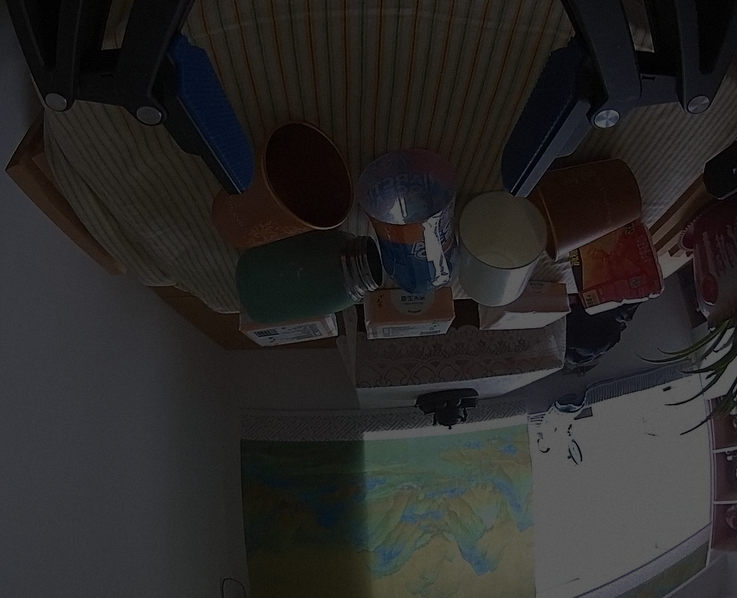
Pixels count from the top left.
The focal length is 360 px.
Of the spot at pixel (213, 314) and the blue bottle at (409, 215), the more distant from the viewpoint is the spot at pixel (213, 314).
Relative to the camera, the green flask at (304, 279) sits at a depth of 29.9 centimetres.
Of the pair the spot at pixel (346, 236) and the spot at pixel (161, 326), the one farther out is the spot at pixel (161, 326).
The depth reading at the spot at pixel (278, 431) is 167.5 centimetres.
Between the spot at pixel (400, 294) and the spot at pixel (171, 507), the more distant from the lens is the spot at pixel (171, 507).
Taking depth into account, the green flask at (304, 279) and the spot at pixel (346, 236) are 5.1 centimetres apart.
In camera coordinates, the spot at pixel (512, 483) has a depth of 155.4 centimetres.
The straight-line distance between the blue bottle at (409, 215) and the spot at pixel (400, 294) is 23.4 centimetres.
